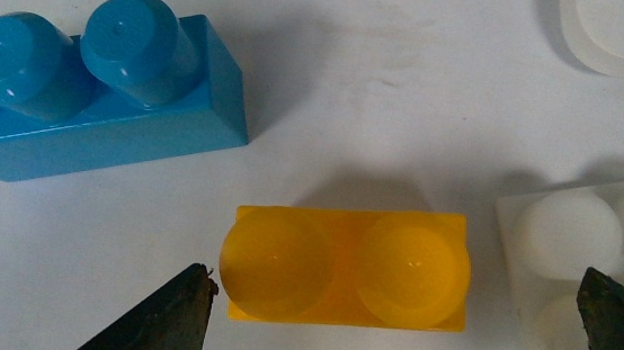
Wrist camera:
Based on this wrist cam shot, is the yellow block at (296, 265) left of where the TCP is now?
yes
